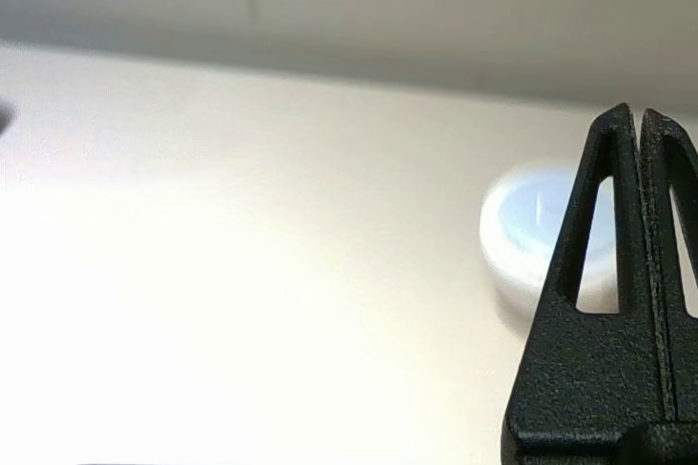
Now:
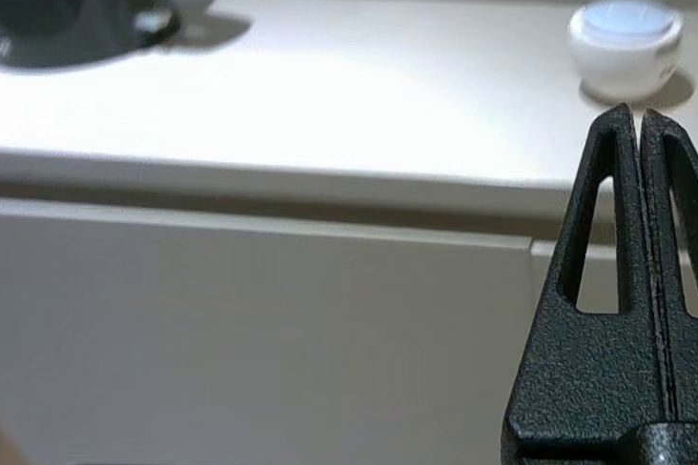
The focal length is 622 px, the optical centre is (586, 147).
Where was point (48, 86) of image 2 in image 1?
out of view
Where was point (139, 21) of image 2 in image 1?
out of view
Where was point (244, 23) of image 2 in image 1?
[2, 115]
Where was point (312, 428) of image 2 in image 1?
out of view
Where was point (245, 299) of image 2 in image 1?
out of view
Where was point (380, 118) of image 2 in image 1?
[194, 356]
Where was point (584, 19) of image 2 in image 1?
[506, 207]
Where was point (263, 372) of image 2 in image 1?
out of view
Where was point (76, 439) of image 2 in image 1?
out of view
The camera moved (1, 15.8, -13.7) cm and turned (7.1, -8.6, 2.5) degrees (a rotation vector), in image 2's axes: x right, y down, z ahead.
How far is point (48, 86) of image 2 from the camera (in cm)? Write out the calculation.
In image 1: out of view, so can't triangulate
Depth by eye: about 47.2 cm
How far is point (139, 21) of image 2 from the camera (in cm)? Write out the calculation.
In image 1: out of view, so can't triangulate
Depth by eye: about 51.0 cm
